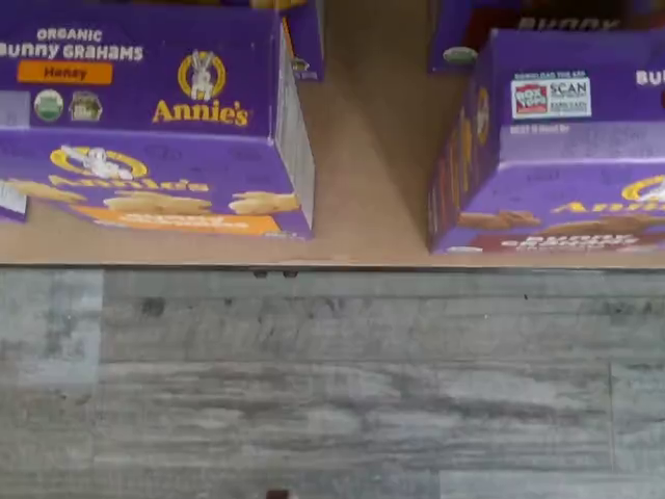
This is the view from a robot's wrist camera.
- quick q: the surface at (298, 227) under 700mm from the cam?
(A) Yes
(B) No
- A
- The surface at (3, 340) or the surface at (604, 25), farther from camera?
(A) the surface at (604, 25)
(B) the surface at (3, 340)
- B
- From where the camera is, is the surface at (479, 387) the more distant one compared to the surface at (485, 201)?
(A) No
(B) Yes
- B
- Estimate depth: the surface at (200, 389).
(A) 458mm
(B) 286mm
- A
